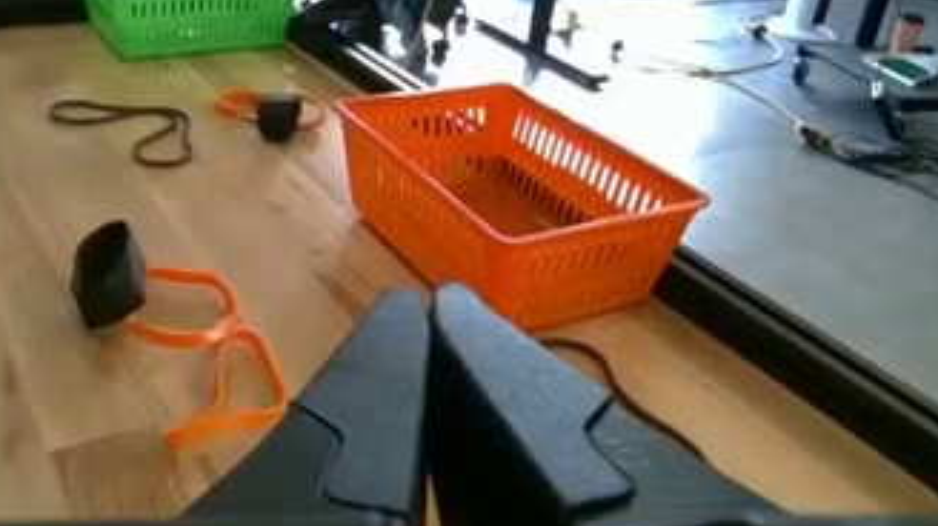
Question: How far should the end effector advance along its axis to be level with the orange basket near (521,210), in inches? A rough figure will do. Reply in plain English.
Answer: Moving straight along its axis, the tool tip reaches the level of the orange basket near (521,210) after 14 in.

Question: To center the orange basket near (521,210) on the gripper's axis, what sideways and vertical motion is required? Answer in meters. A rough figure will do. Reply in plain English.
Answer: The alignment correction needed for the orange basket near (521,210) in the gripper's own frame is 0.08 m to the right and 0.14 m down.

